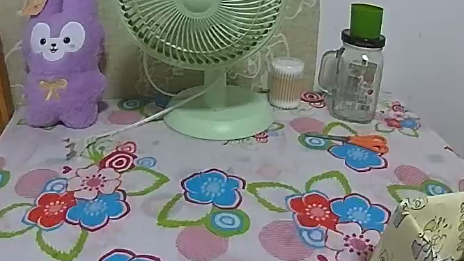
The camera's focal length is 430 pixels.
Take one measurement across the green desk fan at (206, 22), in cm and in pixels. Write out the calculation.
Real size ≈ 19.7 cm
Opposite edges: (124, 22), (278, 22)
Apparent size = 278 - 124 = 154 px
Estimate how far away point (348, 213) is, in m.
0.46
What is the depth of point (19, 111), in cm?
72.8
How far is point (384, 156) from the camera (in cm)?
56.9
